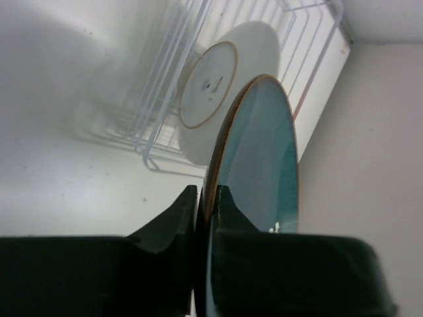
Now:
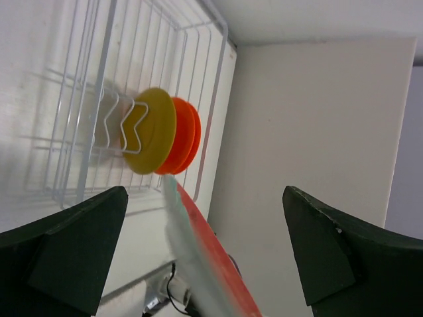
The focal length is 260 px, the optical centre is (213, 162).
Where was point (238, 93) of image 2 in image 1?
[341, 94]
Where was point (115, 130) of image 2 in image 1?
hidden
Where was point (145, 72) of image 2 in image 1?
hidden
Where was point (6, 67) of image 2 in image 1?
[120, 18]
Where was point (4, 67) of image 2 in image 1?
[118, 17]
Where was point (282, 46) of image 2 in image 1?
[411, 45]
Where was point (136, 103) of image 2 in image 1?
hidden
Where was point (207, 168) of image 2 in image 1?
hidden
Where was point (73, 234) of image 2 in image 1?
on the gripper
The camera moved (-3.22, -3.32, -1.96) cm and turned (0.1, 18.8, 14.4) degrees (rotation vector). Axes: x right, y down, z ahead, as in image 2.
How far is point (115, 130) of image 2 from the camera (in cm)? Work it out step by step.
Match in image 1: hidden, so can't triangulate
Depth ~ 47.4 cm
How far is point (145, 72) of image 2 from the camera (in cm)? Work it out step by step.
Match in image 1: hidden, so can't triangulate
Depth ~ 51.8 cm
